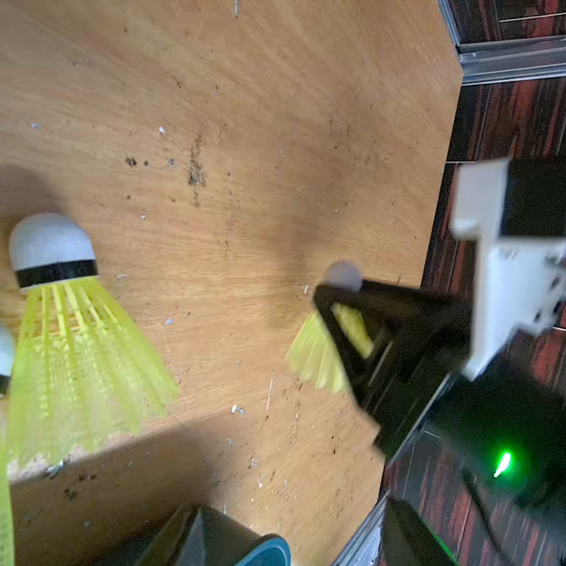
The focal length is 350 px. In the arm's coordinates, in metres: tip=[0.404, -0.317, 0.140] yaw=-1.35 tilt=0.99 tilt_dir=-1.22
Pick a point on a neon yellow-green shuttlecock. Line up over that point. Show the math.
Neon yellow-green shuttlecock: pixel (312, 357)
Going straight down, the gripper lands at: (56, 379)
Gap right in the image ~ 0.127 m
Gap up in the image ~ -0.027 m (measured in the arm's xy plane; from this camera angle, the point appears above the landing spot)
Image right, in the arm's axes = (cos(yaw), sin(yaw)) = (cos(-1.35), sin(-1.35)) = (0.219, -0.976)
Image up, in the arm's axes = (-sin(yaw), cos(yaw)) = (0.976, 0.219)
Move = gap right * image right + gap up * image up = 0.127 * (0.219, -0.976) + (-0.027) * (0.976, 0.219) = (0.001, -0.130) m
Goal = tip + move = (0.404, -0.317) + (0.001, -0.130) = (0.405, -0.447) m
Length of the move = sqrt(0.001**2 + (-0.130)**2) = 0.130 m
Lined up already (within 0.02 m)? 0.130 >= 0.02, so no
